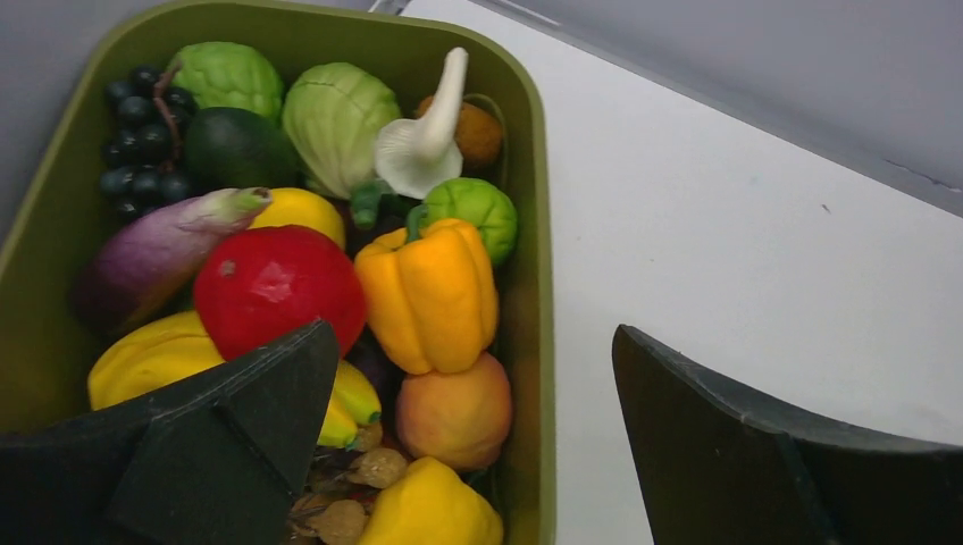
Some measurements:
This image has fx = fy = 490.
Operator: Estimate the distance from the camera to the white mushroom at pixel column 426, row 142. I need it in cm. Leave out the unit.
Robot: 31.6
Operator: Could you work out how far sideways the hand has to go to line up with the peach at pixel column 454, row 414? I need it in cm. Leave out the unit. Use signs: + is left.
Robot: 1.4
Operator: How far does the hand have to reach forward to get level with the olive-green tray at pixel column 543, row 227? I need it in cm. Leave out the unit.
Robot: 12.2
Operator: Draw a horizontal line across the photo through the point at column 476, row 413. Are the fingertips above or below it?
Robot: above
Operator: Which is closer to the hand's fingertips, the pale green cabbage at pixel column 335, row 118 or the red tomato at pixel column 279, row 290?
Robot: red tomato
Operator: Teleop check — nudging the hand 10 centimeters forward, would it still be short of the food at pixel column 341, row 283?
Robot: no
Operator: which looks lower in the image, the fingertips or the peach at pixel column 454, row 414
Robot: the peach at pixel column 454, row 414
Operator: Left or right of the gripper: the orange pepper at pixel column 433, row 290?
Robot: left
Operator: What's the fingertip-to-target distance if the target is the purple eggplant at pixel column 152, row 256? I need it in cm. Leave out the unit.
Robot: 17.8
